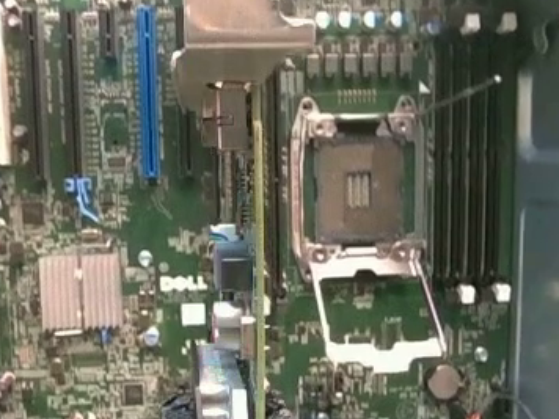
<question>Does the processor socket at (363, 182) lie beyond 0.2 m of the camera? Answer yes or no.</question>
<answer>Yes</answer>
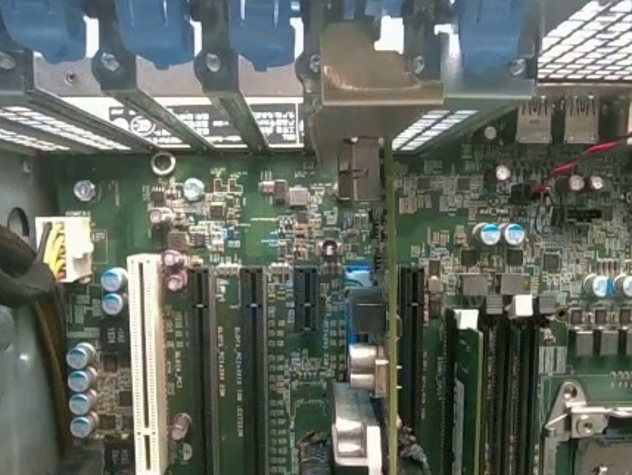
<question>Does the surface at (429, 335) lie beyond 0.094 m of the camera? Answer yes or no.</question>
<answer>Yes</answer>
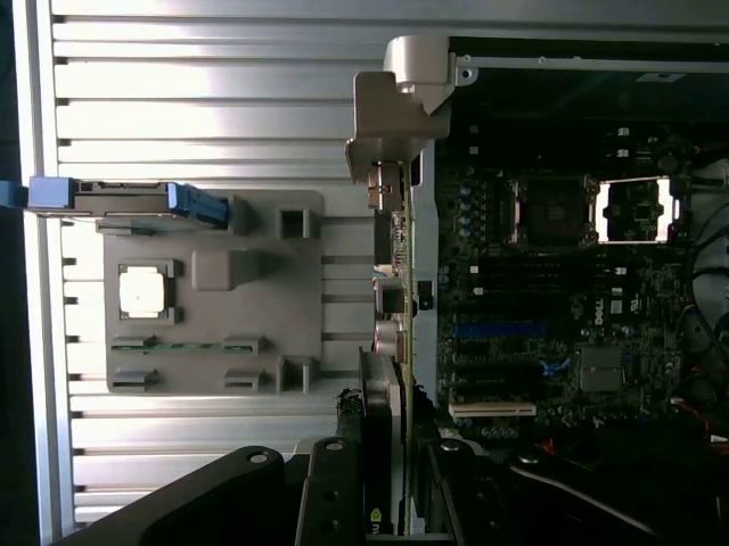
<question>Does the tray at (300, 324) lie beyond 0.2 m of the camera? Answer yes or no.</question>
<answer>Yes</answer>
